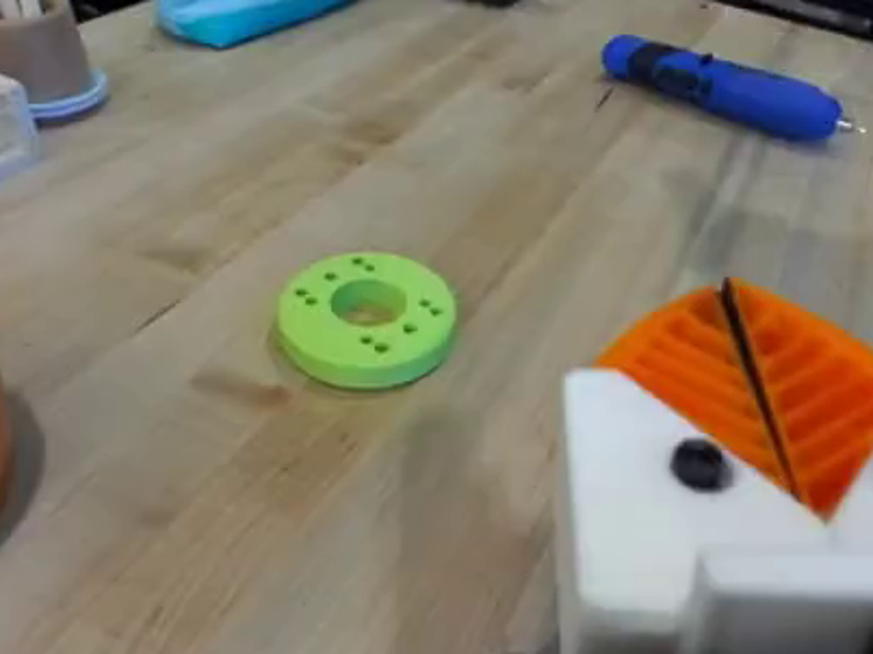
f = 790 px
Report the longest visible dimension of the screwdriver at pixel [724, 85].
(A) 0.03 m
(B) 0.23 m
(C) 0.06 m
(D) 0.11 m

(B)

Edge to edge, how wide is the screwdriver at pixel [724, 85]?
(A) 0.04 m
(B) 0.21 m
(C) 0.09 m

(A)

